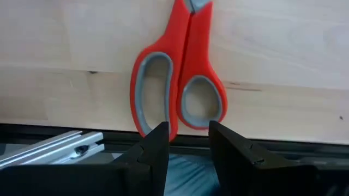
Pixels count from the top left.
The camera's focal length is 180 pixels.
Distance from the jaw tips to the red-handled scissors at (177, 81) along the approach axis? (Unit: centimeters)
3.2
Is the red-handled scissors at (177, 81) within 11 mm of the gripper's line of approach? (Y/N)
N
